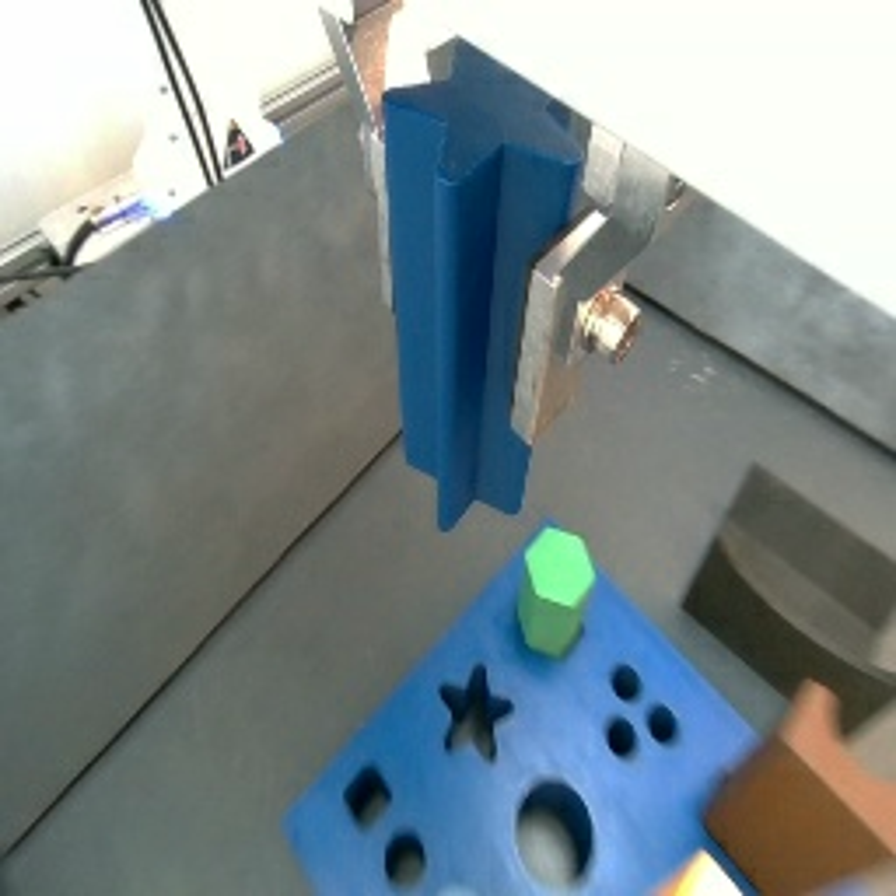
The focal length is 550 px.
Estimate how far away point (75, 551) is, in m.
0.357
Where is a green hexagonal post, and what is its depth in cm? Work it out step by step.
Location: (551, 593)
Opposite edges: (523, 588), (585, 596)
Span in the image = √((585 - 523)² + (596 - 588)²) = 63 px
Physical span ≈ 3.6 cm
Distance = focal length × physical span / span in the image = 550 × 3.6 / 63 = 31.4 cm
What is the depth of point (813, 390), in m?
0.504
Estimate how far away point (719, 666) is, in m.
0.393
